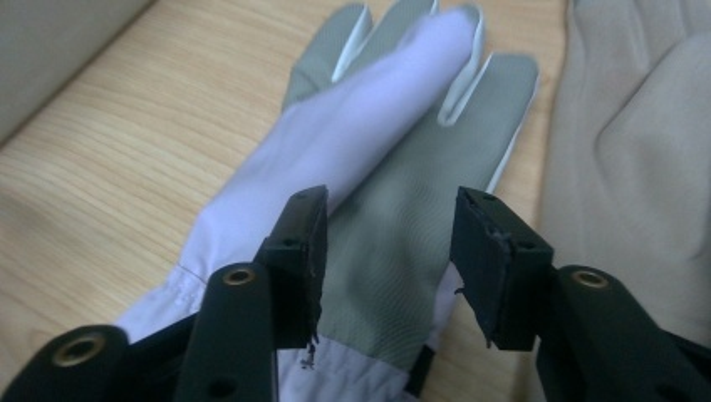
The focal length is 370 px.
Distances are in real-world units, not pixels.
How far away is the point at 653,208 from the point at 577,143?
0.041 metres

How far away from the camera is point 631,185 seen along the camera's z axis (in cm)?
15.7

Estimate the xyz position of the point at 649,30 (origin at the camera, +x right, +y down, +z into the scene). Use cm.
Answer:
(15.8, -9.1, 19.4)

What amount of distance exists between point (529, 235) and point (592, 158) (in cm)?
11.9

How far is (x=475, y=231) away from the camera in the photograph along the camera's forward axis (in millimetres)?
84

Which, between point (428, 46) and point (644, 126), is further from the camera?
point (644, 126)

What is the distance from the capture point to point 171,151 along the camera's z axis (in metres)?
0.197

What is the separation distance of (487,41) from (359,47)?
0.078 metres

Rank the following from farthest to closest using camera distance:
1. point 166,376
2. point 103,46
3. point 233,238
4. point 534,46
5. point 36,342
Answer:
point 103,46
point 534,46
point 36,342
point 233,238
point 166,376

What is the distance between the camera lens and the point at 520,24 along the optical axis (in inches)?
8.21

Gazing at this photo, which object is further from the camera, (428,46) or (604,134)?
(604,134)

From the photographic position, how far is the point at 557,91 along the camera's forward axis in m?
0.184

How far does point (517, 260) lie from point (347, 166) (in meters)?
0.053

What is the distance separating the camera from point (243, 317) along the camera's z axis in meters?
0.058

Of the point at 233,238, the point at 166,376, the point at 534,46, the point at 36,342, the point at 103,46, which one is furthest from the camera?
the point at 103,46

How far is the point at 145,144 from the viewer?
0.202 metres

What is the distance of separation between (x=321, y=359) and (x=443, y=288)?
4.5cm

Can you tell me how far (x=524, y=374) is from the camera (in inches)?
5.11

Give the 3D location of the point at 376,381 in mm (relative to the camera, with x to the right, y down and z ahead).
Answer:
(5, 46, 93)

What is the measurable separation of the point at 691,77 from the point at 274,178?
8.18 inches

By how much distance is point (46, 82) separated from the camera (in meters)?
0.220

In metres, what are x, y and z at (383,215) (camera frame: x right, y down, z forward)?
(0.009, 0.005, 0.117)

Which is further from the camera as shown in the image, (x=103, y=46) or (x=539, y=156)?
(x=103, y=46)
